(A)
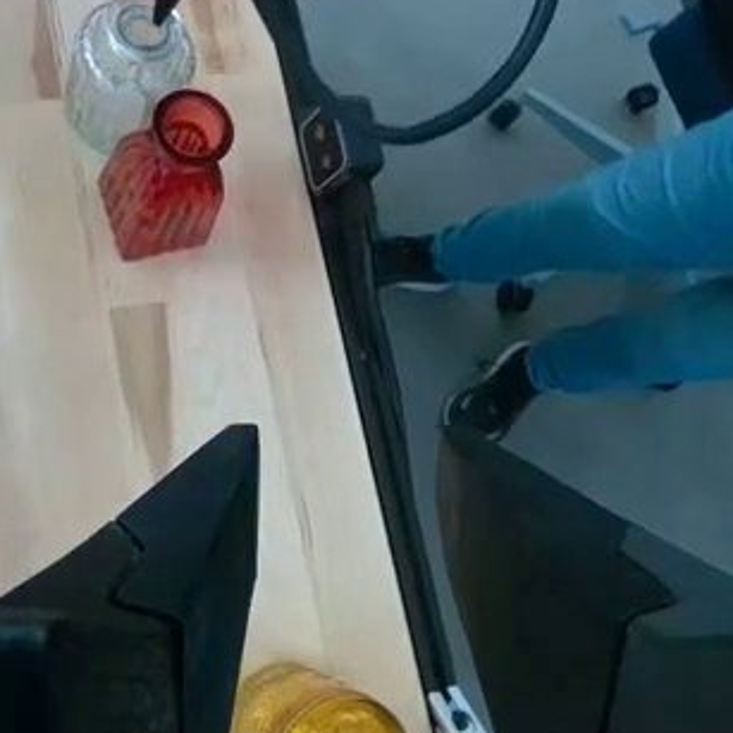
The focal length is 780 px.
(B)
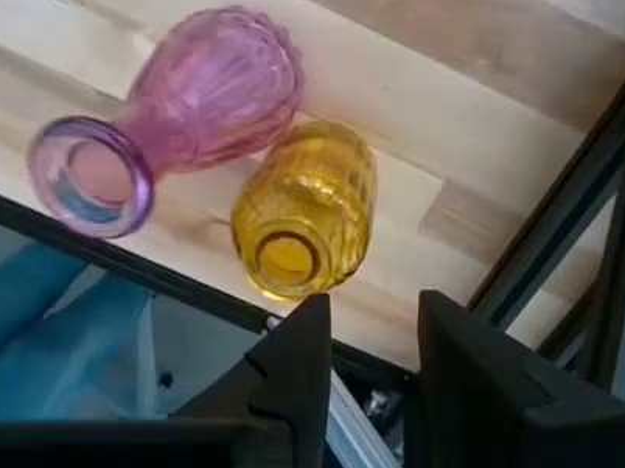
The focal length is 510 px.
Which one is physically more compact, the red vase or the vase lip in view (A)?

the vase lip

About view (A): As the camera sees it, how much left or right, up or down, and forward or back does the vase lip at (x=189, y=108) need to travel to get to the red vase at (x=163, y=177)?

1.6 centimetres left, 2.6 centimetres down, 2.4 centimetres forward

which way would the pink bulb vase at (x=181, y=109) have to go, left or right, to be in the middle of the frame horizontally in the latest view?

right

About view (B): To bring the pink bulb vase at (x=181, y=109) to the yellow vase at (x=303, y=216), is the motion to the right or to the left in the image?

right

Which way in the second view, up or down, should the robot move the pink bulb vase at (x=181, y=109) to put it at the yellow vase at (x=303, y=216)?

down

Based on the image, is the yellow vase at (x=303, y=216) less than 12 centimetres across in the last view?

yes

